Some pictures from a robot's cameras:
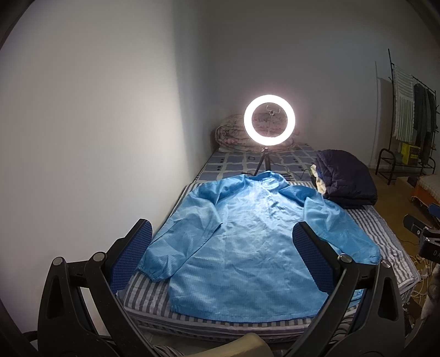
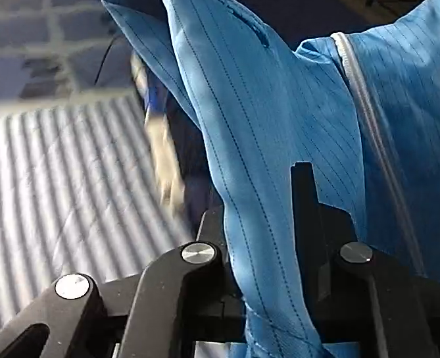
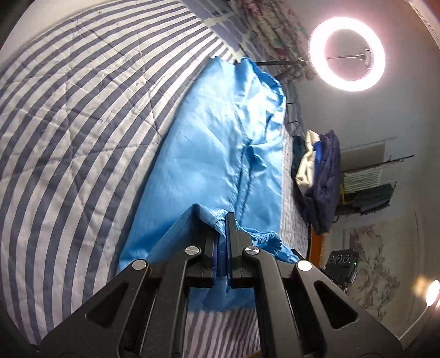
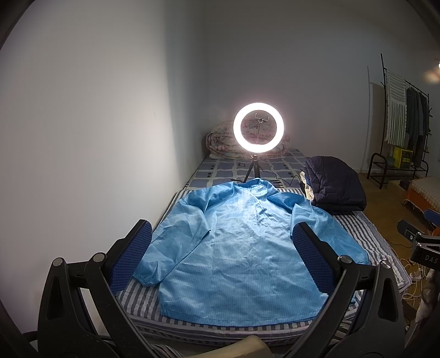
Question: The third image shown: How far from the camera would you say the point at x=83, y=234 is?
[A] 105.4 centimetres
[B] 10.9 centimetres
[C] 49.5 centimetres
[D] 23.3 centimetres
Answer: [B] 10.9 centimetres

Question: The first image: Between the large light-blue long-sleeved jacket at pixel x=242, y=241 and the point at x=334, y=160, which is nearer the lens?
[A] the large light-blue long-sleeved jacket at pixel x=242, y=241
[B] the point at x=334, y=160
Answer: [A] the large light-blue long-sleeved jacket at pixel x=242, y=241

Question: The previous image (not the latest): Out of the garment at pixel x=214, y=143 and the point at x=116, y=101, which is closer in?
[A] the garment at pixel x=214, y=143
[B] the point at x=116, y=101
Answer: [B] the point at x=116, y=101

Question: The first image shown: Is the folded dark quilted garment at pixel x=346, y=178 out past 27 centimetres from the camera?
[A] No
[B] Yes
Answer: [B] Yes

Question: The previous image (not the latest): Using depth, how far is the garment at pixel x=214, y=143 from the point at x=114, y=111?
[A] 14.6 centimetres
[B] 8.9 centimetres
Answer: [A] 14.6 centimetres

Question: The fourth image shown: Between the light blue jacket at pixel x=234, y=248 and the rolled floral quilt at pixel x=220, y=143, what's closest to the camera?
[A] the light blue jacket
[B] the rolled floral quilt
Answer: [A] the light blue jacket

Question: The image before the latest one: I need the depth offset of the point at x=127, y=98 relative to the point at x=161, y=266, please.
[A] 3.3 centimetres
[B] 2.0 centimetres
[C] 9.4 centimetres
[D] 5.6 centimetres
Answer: [C] 9.4 centimetres

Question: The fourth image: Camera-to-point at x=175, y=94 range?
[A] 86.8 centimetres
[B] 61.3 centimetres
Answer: [A] 86.8 centimetres

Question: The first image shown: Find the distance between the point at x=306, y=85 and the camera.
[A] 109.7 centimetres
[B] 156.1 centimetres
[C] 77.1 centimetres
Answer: [B] 156.1 centimetres

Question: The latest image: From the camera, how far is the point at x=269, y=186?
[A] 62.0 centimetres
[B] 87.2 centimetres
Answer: [B] 87.2 centimetres

